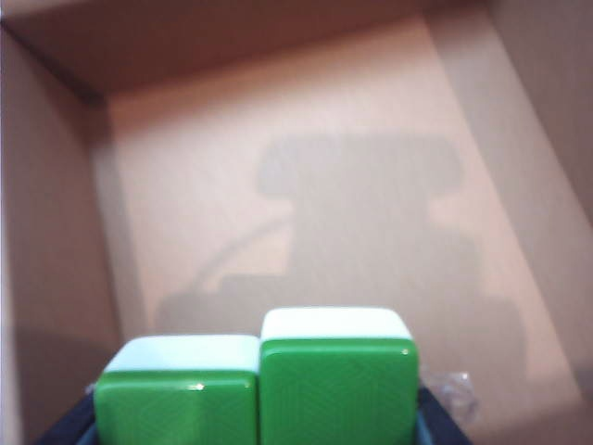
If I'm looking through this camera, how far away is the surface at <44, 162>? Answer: 0.143 m from the camera.
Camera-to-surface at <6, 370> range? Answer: 0.106 m, roughly.
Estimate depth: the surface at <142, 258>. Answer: Maybe 0.170 m.
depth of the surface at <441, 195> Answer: The depth is 0.173 m.
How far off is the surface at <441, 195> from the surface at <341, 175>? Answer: approx 0.042 m
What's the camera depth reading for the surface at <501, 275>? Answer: 0.164 m or so.
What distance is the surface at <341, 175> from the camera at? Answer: Its depth is about 0.177 m.
